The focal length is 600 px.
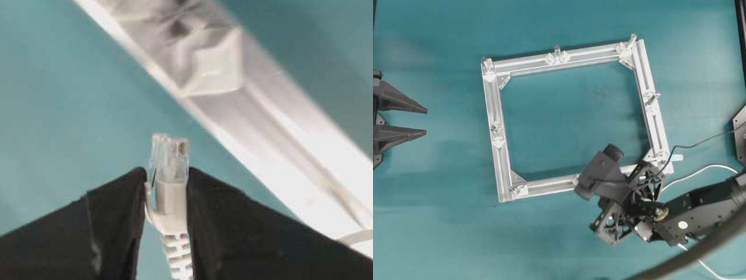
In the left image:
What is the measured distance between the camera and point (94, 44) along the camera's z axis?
22.6 cm

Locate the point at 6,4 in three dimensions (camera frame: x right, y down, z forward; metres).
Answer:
(-0.066, -0.050, 0.223)

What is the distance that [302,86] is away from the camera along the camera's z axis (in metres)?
0.236

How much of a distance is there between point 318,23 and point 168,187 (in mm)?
113

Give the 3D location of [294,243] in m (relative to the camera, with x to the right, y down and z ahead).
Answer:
(0.016, 0.016, 0.090)

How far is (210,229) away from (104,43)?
14.2cm

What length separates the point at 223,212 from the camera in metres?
0.106

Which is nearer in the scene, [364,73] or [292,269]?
[292,269]

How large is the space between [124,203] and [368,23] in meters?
0.157

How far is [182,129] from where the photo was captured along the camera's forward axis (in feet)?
0.762

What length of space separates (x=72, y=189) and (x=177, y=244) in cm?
8.5

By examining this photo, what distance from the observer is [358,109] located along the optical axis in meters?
0.238

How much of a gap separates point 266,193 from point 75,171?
2.97 inches

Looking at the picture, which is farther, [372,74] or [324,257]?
[372,74]

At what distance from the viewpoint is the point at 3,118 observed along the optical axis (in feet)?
0.745

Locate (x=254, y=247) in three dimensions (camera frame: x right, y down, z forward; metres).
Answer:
(0.010, 0.016, 0.089)

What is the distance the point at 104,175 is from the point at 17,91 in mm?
46

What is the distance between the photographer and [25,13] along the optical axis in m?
0.224

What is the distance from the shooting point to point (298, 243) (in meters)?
0.090

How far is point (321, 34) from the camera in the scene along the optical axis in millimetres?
234

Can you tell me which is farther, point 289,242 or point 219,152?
point 219,152
